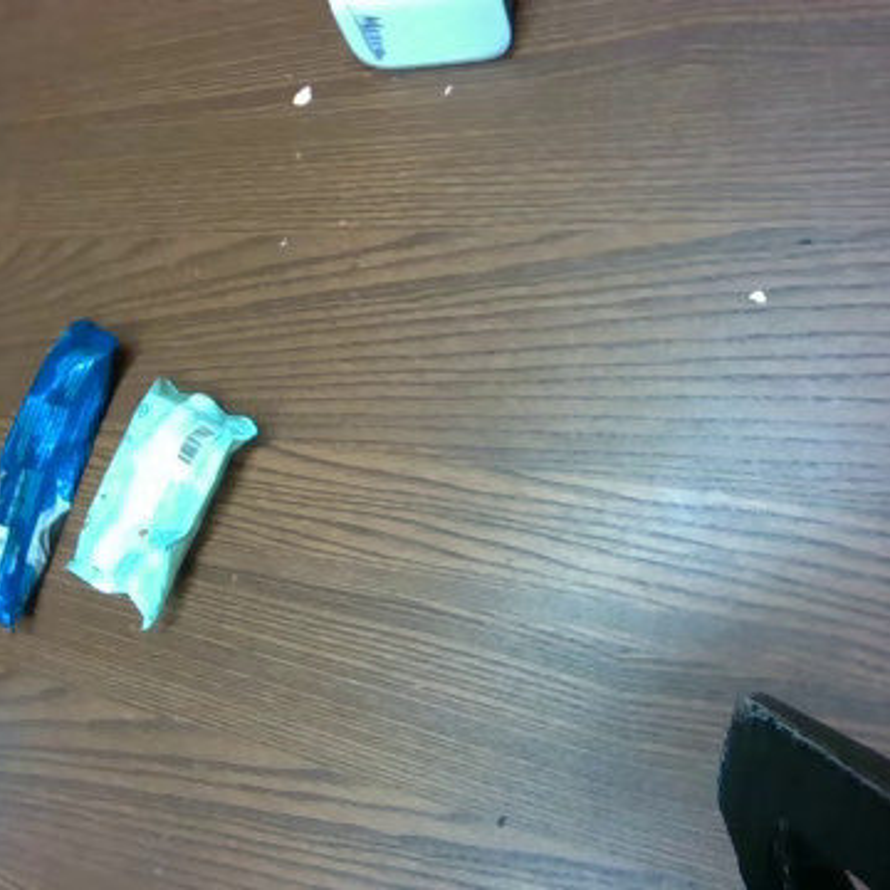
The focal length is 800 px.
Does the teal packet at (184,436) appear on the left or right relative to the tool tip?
To bring the tool in line with the teal packet at (184,436), nudge it left.
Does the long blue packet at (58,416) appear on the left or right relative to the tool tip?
To bring the tool in line with the long blue packet at (58,416), nudge it left.
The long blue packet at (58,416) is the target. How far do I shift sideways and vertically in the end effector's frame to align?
To center the long blue packet at (58,416) on the tool axis, the gripper moves 166 millimeters left and 117 millimeters down.
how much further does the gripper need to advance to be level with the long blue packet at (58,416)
Projected onto the approach axis, the distance from the fingertips to the long blue packet at (58,416) comes to 374 millimeters.
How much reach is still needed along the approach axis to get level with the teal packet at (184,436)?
The teal packet at (184,436) lies ahead of the gripper tips, along the gripper axis, by 329 millimeters.
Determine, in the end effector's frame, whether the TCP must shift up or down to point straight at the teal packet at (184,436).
In gripper coordinates, the vertical direction toward the teal packet at (184,436) is down.
